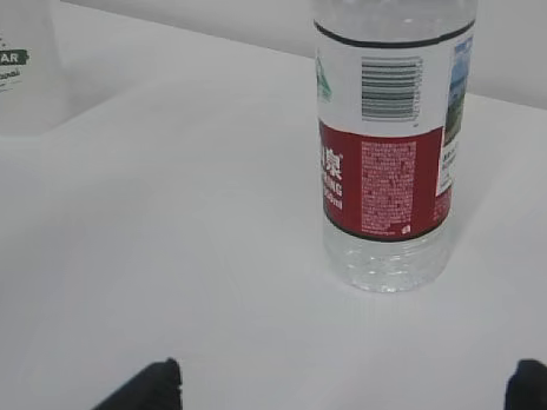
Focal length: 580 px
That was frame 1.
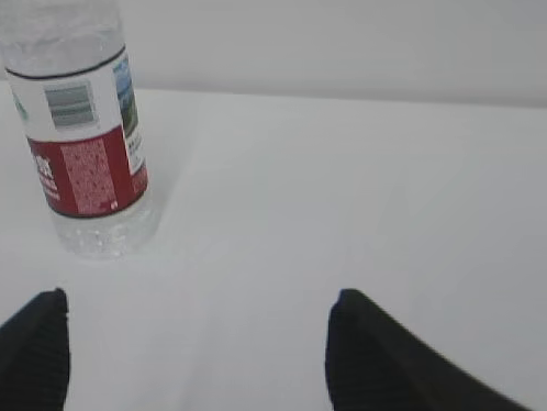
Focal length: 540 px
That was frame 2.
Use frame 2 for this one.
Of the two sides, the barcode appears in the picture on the left.
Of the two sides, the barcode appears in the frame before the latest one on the right.
